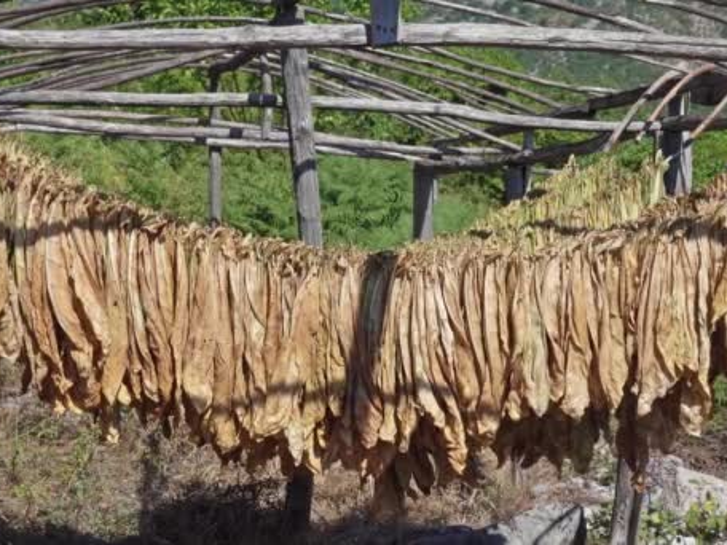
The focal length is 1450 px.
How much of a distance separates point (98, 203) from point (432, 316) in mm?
892

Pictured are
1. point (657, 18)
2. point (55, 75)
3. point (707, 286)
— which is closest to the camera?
point (707, 286)

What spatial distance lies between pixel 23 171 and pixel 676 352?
5.52 ft

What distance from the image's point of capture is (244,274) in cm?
370

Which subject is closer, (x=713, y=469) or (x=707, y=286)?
(x=707, y=286)

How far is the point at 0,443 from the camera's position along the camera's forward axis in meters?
8.74

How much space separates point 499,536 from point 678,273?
352 centimetres

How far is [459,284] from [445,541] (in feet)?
10.8

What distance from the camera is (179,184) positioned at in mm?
12990

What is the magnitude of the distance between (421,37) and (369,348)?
0.88 meters

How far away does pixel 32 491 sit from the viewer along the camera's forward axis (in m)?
8.02

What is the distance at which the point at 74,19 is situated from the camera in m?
16.4

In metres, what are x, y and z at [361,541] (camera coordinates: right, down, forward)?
(-0.01, 1.38, 7.46)

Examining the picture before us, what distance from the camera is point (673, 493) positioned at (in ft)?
27.6

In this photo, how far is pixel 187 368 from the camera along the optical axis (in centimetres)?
366

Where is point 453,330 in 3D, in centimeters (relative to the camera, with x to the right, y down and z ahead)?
(23, 15, 365)

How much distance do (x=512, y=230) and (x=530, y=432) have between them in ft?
3.15

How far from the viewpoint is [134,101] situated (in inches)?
256

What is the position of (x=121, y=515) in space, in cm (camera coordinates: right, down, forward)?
(-128, 129, 767)

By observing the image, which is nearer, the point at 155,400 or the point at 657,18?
the point at 155,400

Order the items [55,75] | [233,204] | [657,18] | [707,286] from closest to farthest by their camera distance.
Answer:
[707,286] → [55,75] → [233,204] → [657,18]

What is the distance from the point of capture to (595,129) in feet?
22.2

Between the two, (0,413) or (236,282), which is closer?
(236,282)
